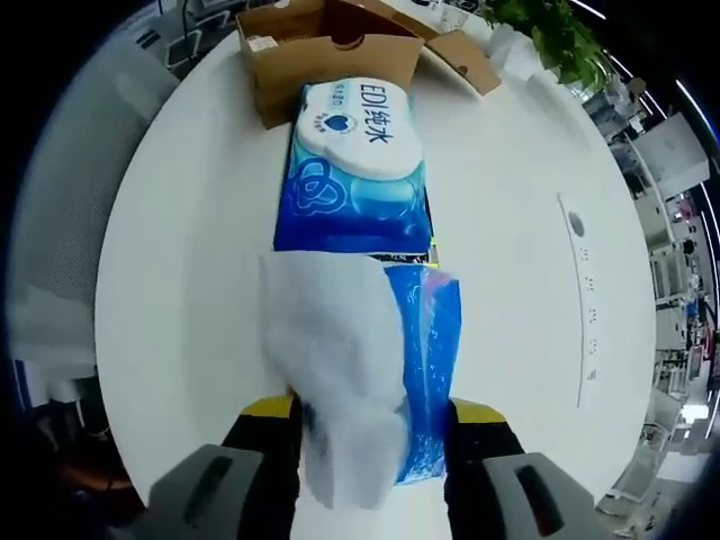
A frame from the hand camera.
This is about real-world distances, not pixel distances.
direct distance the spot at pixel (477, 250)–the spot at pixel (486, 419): 15 centimetres
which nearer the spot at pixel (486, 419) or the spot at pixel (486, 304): the spot at pixel (486, 419)
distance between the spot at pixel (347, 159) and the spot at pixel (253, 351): 13 centimetres
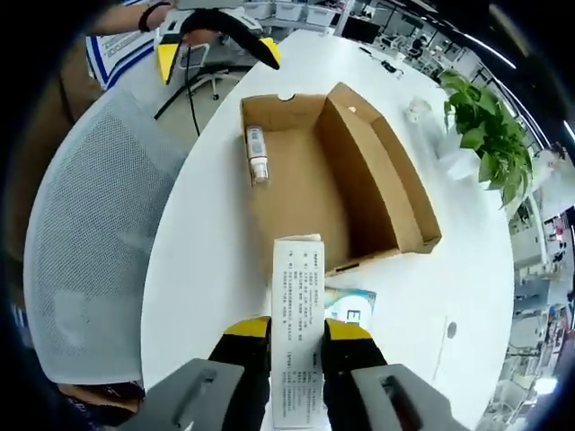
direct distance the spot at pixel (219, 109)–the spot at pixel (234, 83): 180 centimetres
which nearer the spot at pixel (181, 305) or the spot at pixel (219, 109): the spot at pixel (181, 305)
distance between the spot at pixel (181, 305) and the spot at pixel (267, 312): 13 centimetres
